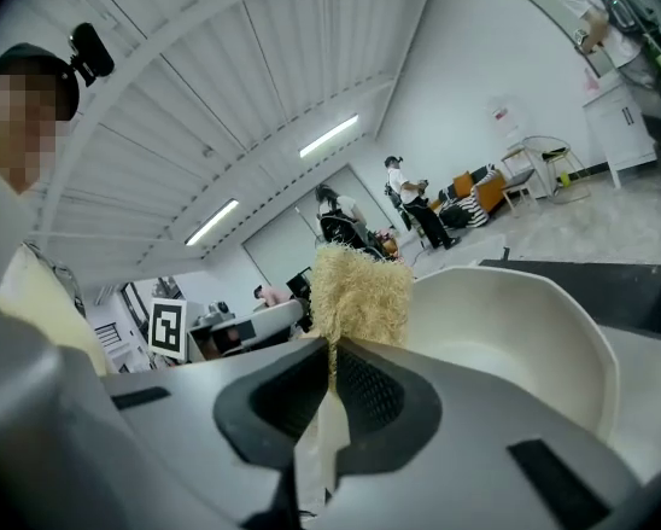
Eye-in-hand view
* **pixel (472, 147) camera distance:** 80.4 in.
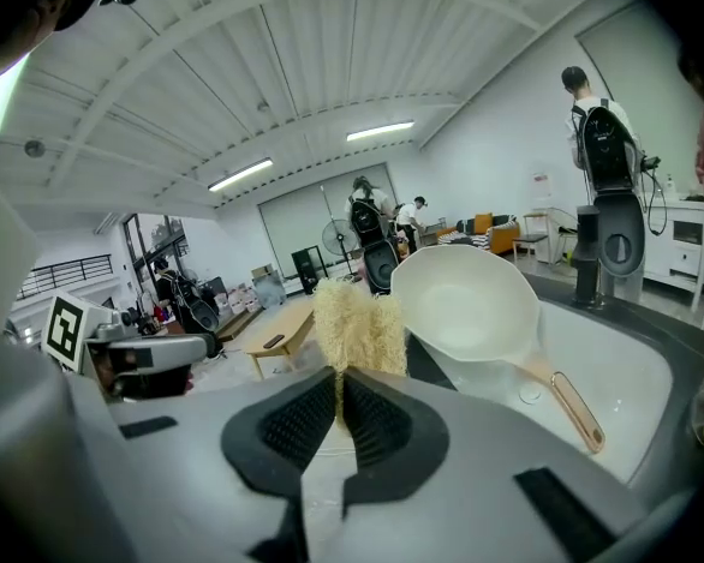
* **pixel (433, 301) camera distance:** 17.0 in.
